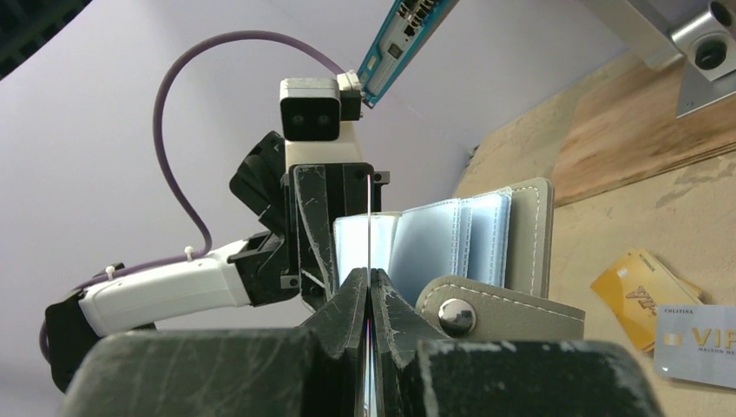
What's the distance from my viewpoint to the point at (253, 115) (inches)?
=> 33.7 inches
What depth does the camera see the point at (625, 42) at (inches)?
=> 15.3 inches
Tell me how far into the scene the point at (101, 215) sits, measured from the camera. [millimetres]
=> 715 millimetres
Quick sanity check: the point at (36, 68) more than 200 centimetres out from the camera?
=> no
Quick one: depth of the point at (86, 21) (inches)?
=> 29.7 inches
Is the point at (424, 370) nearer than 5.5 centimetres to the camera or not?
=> yes
